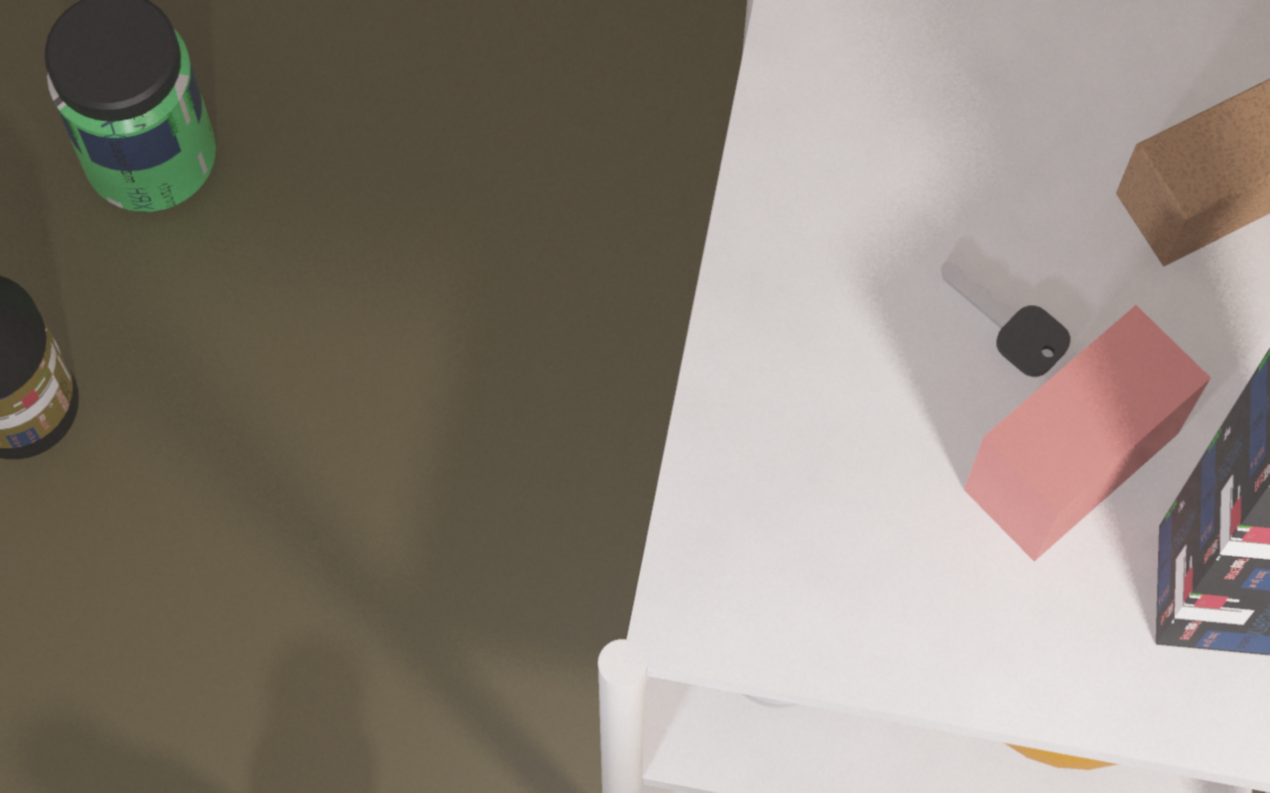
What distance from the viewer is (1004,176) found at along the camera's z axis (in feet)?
2.804

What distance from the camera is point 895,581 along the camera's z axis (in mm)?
807

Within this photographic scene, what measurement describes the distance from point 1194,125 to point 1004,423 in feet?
0.399

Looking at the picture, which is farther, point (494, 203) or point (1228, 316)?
point (494, 203)

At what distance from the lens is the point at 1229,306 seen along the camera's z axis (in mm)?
839

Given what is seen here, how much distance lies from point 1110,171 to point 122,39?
452mm

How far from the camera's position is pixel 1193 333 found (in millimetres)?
836

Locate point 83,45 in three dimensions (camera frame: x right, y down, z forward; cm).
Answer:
(-23.0, -14.7, 110.8)

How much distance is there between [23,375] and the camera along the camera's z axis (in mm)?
1084

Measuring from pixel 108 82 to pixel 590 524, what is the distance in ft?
0.903

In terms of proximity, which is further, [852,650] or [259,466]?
[259,466]

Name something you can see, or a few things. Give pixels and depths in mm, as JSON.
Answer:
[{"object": "jar", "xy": [130, 102], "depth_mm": 1100}]

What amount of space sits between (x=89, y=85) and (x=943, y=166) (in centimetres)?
41.1

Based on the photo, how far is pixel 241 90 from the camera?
1.217 meters

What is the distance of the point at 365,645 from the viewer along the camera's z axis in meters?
1.125

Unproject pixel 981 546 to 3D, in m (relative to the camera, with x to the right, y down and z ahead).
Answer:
(0.106, 0.046, 0.811)

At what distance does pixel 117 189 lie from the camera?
1170mm

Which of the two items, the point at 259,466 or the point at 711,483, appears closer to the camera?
the point at 711,483
